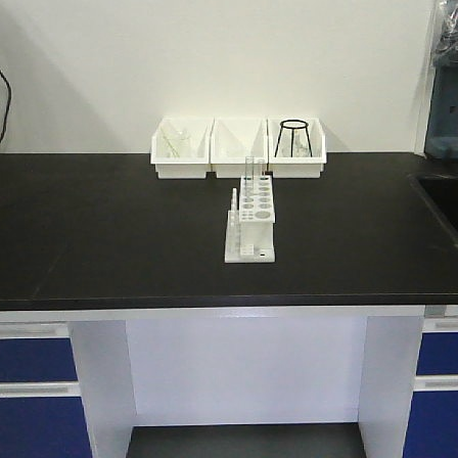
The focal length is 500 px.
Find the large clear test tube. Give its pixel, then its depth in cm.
(248, 167), 135.0 cm
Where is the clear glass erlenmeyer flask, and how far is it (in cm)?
(292, 142), 146.0 cm
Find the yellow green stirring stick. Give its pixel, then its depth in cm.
(170, 144), 143.5 cm
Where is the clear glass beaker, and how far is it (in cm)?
(179, 139), 149.7 cm
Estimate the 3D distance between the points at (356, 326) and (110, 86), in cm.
99.6
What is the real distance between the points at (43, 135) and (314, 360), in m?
1.06
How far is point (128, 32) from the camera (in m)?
1.42
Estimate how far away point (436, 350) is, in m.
0.99
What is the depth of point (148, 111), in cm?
150.9
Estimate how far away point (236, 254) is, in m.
1.02
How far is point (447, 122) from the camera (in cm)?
151.0
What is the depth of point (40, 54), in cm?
145.4
